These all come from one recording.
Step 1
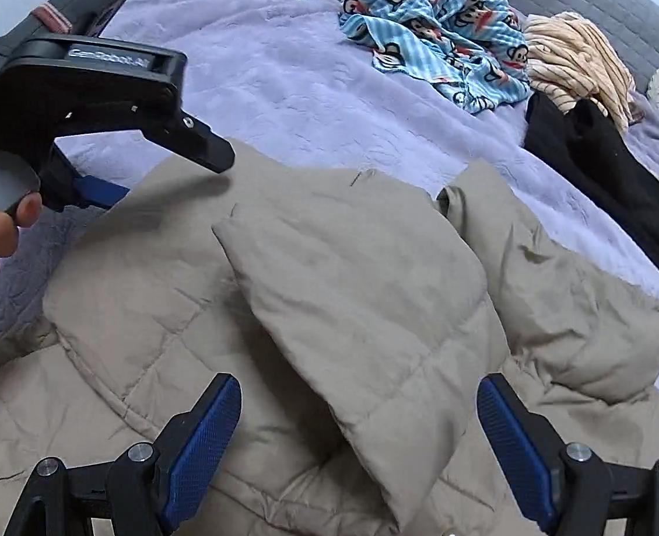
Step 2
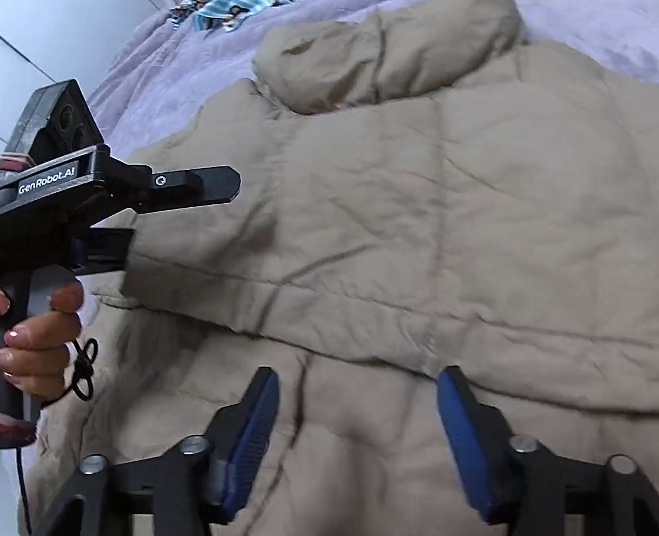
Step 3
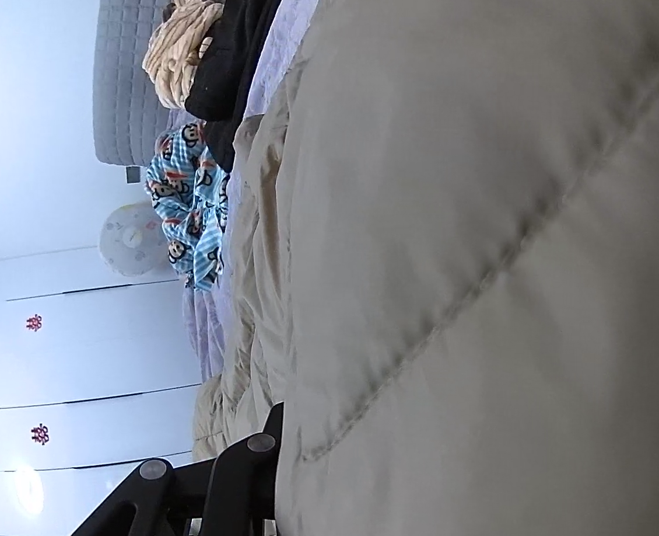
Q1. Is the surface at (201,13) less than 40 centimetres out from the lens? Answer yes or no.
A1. No

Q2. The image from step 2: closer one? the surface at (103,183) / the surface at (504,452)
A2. The surface at (504,452)

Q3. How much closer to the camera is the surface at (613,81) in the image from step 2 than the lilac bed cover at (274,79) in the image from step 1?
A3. 21.4 centimetres

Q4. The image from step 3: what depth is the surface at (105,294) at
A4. 211.6 centimetres

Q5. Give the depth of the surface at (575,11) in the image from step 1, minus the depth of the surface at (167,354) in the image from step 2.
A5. 61.5 centimetres

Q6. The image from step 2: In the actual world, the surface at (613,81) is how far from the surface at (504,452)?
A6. 22.1 centimetres

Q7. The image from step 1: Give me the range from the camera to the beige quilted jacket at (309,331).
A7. 14.5 centimetres

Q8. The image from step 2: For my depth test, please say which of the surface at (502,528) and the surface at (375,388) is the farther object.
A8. The surface at (375,388)

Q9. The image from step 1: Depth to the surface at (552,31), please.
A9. 62.3 centimetres

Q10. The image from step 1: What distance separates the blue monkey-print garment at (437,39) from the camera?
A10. 49.3 centimetres

